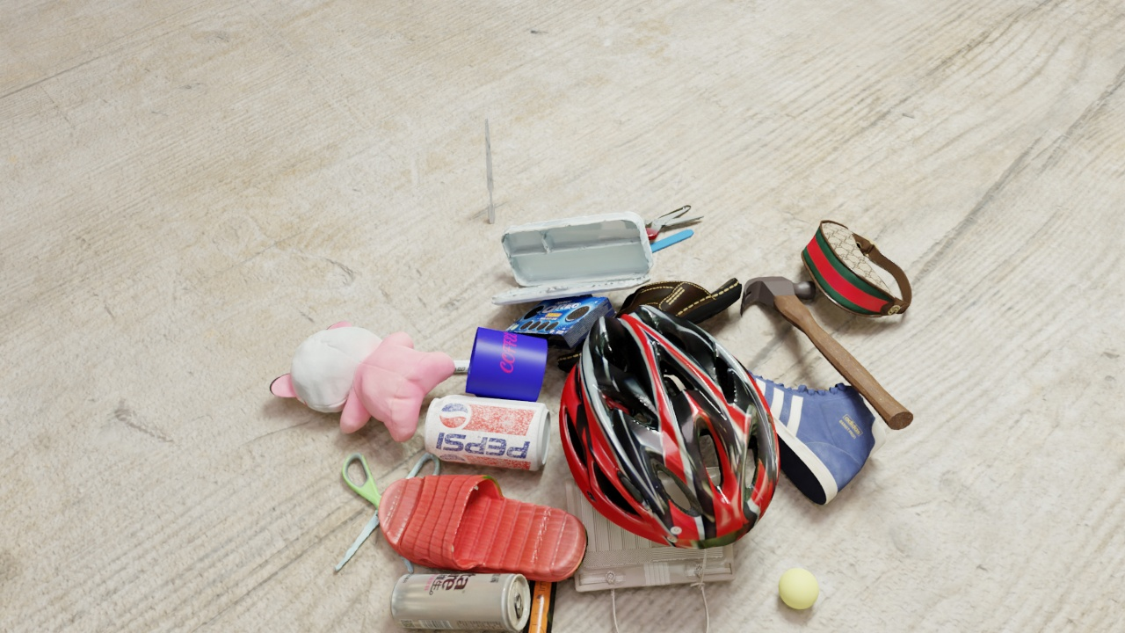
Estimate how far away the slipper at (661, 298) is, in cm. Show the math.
Edge pixels: (558, 357), (741, 288)
True span parallel to the image plane ~ 24.9 cm
Span in the image = sqrt((741 - 558)**2 + (357 - 288)**2) = 196 px
Focal length ~ 810 px
Distance = focal length * true span / span in the image = 810 * 24.9 / 196 = 102.9 cm
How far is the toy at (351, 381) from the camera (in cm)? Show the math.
Edge pixels: (296, 349), (419, 415)
True span parallel to the image plane ~ 17.1 cm
Span in the image = sqrt((419 - 296)**2 + (415 - 349)**2) = 140 px
Distance = focal length * true span / span in the image = 810 * 17.1 / 140 = 98.9 cm
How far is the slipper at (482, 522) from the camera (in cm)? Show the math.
Edge pixels: (377, 511), (586, 536)
True span parallel to the image plane ~ 22.3 cm
Span in the image = sqrt((586 - 377)**2 + (536 - 511)**2) = 210 px
Distance = focal length * true span / span in the image = 810 * 22.3 / 210 = 86.0 cm
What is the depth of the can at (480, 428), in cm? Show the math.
Edge pixels: (425, 425), (549, 438)
True span parallel to the image plane ~ 14.6 cm
Span in the image = sqrt((549 - 425)**2 + (438 - 425)**2) = 125 px
Distance = focal length * true span / span in the image = 810 * 14.6 / 125 = 94.6 cm
